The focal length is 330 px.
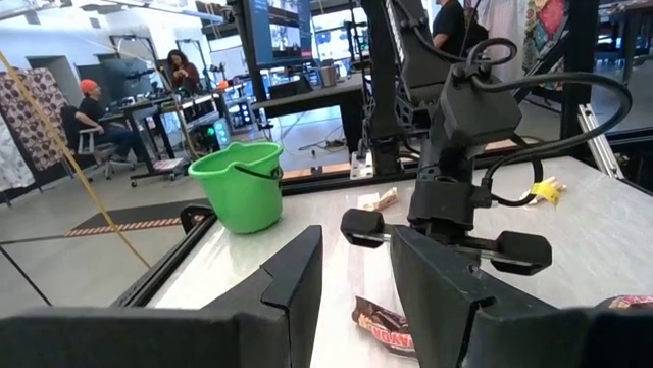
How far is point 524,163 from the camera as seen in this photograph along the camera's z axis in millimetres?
644

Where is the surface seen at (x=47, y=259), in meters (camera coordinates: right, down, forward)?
(-2.255, 0.572, 2.620)

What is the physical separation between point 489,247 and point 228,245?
419 millimetres

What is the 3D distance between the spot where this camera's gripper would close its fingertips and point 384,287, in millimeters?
314

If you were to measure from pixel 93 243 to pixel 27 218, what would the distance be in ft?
5.674

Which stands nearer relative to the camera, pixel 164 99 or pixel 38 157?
pixel 164 99

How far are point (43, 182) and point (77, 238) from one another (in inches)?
117.39

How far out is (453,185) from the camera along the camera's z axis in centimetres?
28.9

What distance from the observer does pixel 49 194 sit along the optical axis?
4.466m

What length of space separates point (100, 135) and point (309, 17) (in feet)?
12.329

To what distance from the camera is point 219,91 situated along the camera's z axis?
4.632 metres

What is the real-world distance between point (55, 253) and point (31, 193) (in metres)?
2.881

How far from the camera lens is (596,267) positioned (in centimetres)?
36.2

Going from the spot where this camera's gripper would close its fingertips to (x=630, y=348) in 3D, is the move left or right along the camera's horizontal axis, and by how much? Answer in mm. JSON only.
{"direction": "right", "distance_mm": 22}

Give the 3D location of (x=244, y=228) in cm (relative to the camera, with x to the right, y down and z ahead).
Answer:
(-14.9, 7.2, 58.0)

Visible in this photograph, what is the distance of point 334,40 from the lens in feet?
12.614

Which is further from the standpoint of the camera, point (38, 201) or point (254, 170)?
point (38, 201)

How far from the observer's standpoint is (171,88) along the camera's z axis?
4176 mm

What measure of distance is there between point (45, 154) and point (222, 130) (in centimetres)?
296.7

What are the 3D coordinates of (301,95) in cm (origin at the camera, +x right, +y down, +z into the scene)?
(-10.7, -35.4, 127.9)

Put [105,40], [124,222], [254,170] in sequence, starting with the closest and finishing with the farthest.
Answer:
[254,170], [124,222], [105,40]

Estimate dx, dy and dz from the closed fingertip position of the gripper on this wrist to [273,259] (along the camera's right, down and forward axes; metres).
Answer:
(-0.023, -0.002, -0.030)

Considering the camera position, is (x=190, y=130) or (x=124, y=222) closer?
(x=124, y=222)

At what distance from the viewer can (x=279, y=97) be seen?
4.245 feet

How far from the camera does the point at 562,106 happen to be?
0.614 m

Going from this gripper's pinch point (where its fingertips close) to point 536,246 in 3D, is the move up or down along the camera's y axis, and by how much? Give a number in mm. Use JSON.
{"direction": "down", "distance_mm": 32}

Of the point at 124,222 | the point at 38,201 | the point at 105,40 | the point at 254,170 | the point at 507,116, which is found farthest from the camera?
the point at 105,40
